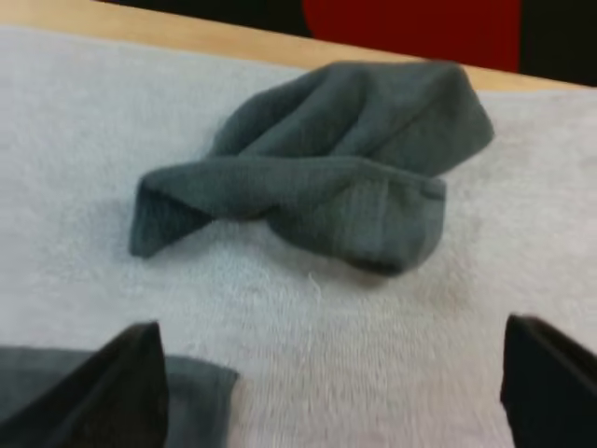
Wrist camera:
(1) Tell me: the spot at x=184, y=122 or the crumpled towel located at x=326, y=178, which is nearer the camera? Format: JSON
Solution: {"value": "crumpled towel located at x=326, y=178"}
(2) Seen from the camera, which is farther off, the spot at x=172, y=212 or the spot at x=68, y=44? Format: JSON
Solution: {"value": "spot at x=68, y=44"}
(3) Depth estimate for the spot at x=83, y=245, please. Use cm. Format: JSON
Solution: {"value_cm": 35.5}
(4) How far from the camera would you say the spot at x=199, y=270 is in cm? Format: JSON
Solution: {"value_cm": 35.6}
(5) Distance of the crumpled towel located at x=326, y=178 relative to the spot at x=172, y=212 in cm? Format: JSON
Solution: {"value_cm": 9.7}
(6) How far does the camera sit from the spot at x=112, y=246 in cm? Format: JSON
Solution: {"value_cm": 35.7}
(7) Say the depth of the spot at x=513, y=234. Use cm. Format: JSON
Solution: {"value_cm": 39.6}
